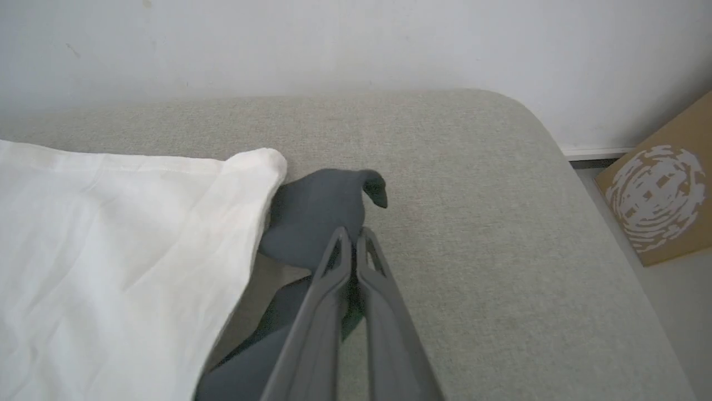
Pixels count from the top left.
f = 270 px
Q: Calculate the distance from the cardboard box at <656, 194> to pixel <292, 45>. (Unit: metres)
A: approx. 0.778 m
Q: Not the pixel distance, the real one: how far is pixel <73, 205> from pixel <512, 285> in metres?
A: approx. 0.331 m
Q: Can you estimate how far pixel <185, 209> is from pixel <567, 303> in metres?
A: approx. 0.287 m
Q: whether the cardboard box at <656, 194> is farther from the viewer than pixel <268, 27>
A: yes
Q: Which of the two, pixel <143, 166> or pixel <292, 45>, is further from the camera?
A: pixel <292, 45>
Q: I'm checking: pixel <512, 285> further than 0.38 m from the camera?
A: no
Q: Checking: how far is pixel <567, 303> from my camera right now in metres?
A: approx. 0.196 m
